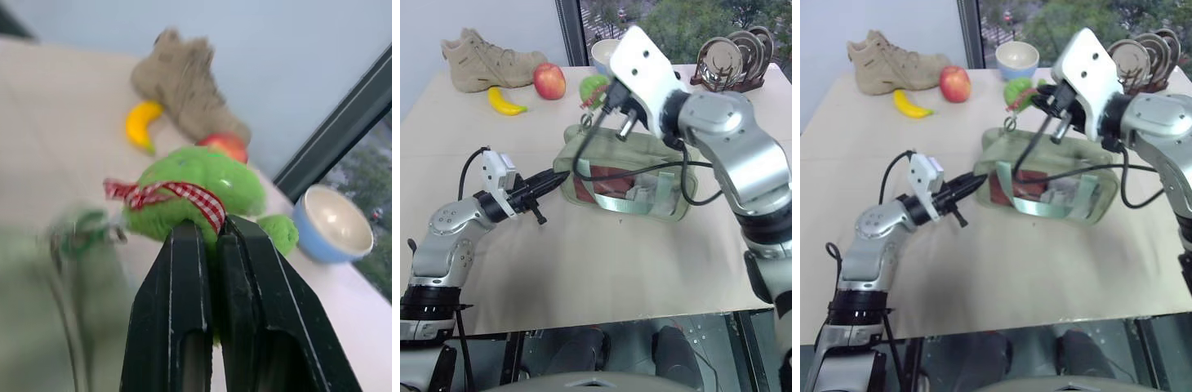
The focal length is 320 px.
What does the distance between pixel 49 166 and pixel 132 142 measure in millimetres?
147

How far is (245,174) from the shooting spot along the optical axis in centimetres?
12.4

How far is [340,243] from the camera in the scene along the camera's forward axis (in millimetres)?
544

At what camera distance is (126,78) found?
2.078 feet

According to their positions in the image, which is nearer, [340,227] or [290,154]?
[340,227]

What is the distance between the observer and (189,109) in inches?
22.50

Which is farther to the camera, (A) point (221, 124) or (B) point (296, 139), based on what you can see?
(B) point (296, 139)

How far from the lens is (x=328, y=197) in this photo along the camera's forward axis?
566mm

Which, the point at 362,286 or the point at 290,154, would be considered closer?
the point at 362,286

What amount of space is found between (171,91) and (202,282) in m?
0.556

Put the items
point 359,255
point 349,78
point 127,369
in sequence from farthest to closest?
point 349,78 > point 359,255 > point 127,369

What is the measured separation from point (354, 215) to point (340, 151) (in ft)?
0.851

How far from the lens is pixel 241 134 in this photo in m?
0.576

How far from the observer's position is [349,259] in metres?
0.506

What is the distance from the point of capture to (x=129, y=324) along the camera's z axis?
0.060 metres

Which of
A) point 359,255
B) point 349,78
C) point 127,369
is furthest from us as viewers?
point 349,78

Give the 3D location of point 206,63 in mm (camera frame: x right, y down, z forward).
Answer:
(18, -244, 587)

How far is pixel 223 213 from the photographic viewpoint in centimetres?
9.2

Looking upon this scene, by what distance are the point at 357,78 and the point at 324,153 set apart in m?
0.169

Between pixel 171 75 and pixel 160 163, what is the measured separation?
503mm

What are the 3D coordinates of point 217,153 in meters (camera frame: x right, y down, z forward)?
(0.008, -0.016, 0.123)

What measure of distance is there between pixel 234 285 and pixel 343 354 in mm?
22

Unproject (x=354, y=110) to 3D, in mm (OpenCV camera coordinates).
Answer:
(342, -185, 707)
